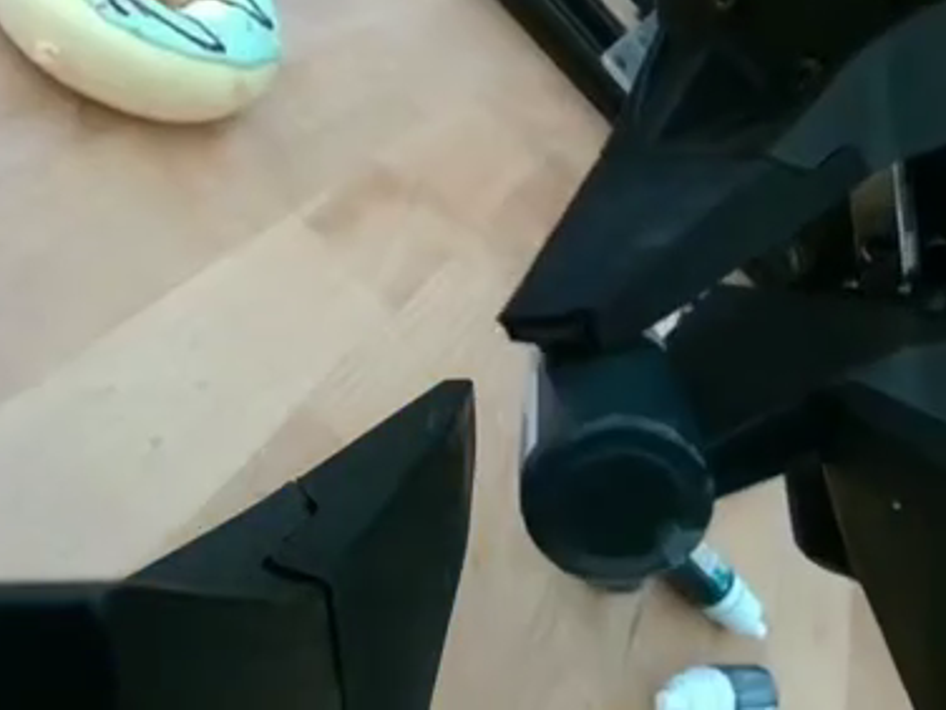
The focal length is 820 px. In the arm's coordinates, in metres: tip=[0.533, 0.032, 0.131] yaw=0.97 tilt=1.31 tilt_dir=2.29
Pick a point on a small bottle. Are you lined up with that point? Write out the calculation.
Small bottle: pixel (705, 580)
Going straight down, the gripper lands at: (210, 697)
Gap right in the image ≈ 0.147 m
Gap up in the image ≈ 0.072 m
Image right, in the arm's axes = (cos(yaw), sin(yaw)) = (cos(0.97), sin(0.97)) = (0.565, 0.825)
Image up, in the arm's axes = (-sin(yaw), cos(yaw)) = (-0.825, 0.565)
Move = gap right × image right + gap up × image up = 0.147 × (0.565, 0.825) + 0.072 × (-0.825, 0.565) = (0.024, 0.162) m
New position = tip + move = (0.533, 0.032) + (0.024, 0.162) = (0.557, 0.194) m
Distance to move = √(0.024² + 0.162²) = 0.164 m
Lined up (within 0.02 m)? 0.164 ≥ 0.02, so no
